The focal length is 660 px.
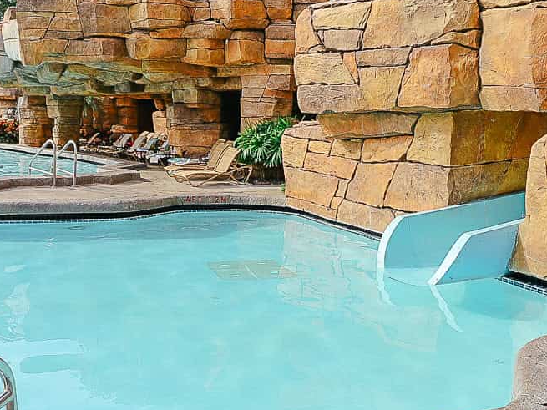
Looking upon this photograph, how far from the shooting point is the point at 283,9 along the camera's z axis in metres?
12.6

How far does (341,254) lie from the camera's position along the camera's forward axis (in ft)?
25.8

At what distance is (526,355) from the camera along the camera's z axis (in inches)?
136

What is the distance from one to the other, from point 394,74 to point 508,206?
79.1 inches

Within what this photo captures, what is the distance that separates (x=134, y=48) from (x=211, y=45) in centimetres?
152

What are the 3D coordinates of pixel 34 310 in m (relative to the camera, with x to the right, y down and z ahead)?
(-2.11, 0.93, 5.75)

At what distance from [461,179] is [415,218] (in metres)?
1.09

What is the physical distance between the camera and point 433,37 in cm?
725

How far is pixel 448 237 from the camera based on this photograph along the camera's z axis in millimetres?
7267

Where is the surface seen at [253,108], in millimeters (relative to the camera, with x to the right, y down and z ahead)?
(-403, -1814, 12696)

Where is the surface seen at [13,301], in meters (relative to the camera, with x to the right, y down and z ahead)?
(-2.39, 0.89, 5.97)

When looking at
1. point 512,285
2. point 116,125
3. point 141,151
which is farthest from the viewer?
point 116,125

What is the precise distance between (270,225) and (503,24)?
4.18m

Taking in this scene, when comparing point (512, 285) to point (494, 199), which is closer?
point (512, 285)

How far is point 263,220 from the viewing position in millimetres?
9851

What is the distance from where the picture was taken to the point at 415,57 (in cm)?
749

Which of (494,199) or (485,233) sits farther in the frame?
(494,199)

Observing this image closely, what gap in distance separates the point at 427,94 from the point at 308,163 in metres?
2.82

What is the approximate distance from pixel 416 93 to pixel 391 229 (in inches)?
65.3

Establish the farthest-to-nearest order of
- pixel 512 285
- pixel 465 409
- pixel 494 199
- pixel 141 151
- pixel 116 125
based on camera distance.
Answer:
1. pixel 116 125
2. pixel 141 151
3. pixel 494 199
4. pixel 512 285
5. pixel 465 409

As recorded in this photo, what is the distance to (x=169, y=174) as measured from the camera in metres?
12.7

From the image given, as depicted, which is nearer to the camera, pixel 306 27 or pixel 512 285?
pixel 512 285

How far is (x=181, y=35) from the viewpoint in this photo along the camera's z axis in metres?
12.7
